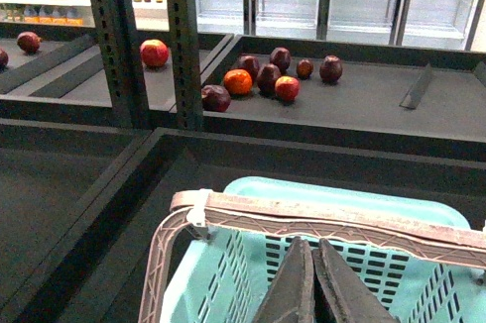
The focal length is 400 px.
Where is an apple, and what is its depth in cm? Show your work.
Location: (288, 86)
Endpoints: (287, 76), (287, 101)
Apparent span = 101 − 76 = 25 px
Physical span ≈ 7.5 cm
Depth = focal length × physical span ÷ apparent span = 400 × 7.5 ÷ 25 = 120.0 cm
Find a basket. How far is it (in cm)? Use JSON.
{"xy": [453, 316], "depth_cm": 40.4}
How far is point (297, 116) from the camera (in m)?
1.152
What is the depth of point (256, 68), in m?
1.334
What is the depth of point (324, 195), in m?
0.491
